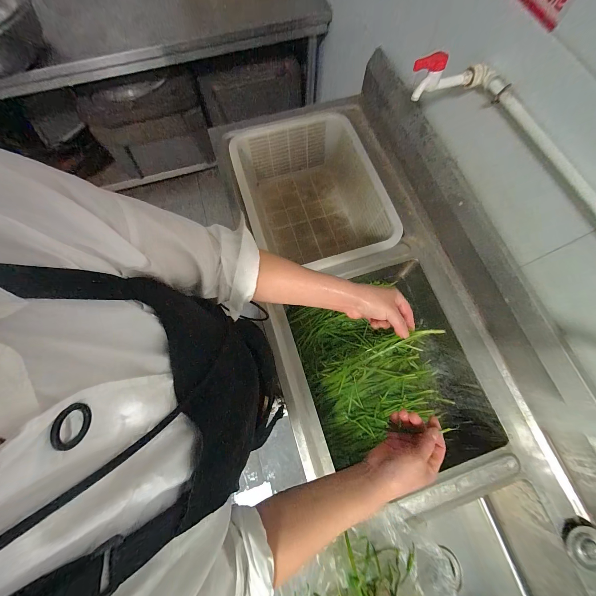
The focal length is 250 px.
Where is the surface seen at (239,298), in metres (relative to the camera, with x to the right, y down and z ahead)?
(-0.090, 0.001, 0.391)

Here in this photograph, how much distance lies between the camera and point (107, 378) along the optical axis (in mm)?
170

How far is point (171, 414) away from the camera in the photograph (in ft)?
0.690

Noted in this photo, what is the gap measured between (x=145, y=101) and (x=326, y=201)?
1892 mm

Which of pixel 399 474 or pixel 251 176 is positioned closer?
pixel 399 474

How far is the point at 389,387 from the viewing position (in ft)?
2.613

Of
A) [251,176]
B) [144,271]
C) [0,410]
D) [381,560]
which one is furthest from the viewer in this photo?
[251,176]

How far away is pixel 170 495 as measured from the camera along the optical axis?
0.646ft

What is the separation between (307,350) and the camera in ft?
2.787

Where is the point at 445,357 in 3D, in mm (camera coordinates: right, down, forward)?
(468, 189, 810)

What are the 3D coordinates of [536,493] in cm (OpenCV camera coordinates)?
(57.7, 47.2, 61.5)

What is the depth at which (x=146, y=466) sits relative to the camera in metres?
0.181

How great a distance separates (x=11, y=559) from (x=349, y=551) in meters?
0.593

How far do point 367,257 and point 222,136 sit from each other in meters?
0.921

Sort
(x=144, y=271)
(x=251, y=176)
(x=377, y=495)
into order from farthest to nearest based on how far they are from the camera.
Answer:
(x=251, y=176) → (x=377, y=495) → (x=144, y=271)

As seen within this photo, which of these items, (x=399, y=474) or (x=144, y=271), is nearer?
(x=144, y=271)

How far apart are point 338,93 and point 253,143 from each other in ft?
1.749

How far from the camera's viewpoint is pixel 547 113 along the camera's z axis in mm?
794

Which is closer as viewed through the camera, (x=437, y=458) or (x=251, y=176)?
(x=437, y=458)

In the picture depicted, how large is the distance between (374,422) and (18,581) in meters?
0.784

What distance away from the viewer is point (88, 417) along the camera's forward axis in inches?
6.18

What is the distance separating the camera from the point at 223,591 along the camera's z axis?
27.4 centimetres

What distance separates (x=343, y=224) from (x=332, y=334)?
0.510 m
